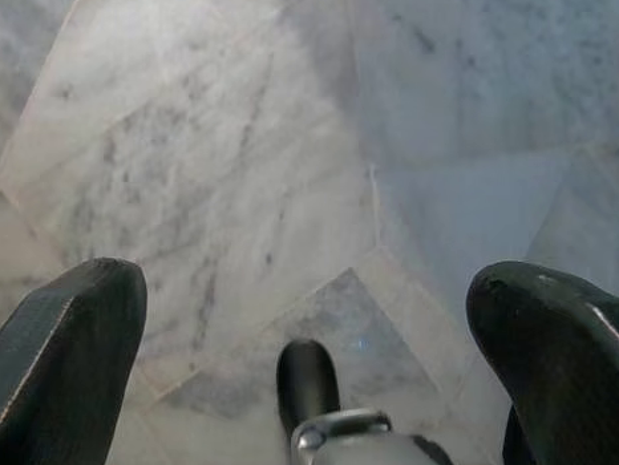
Would you say the point at (448,206) lies more than 40 centimeters from where the camera is? (yes/no)
yes
Give the depth of the point at (15,223) relative to the camera. Report lengths in cm.
63.9 centimeters
Please determine how far apart the point at (512,35) and the point at (183,429) are. Report lengths in cm.
63.8 centimeters
distance camera the point at (183,429)
Report lengths in cm.
63.2 centimeters
For this image, determine the depth of the point at (512,35). Report lengths in cm.
70.1 centimeters
What distance separates the point at (106,431) from the camera? Report lengths in cm.
8.0 centimeters
Measure how far the point at (448,206) and the point at (106,431) are from each other. Report lengths in cm.
63.2 centimeters
Estimate the real-world distance between the point at (65,8) and the point at (403,269). Report lengths in cm.
53.3 centimeters
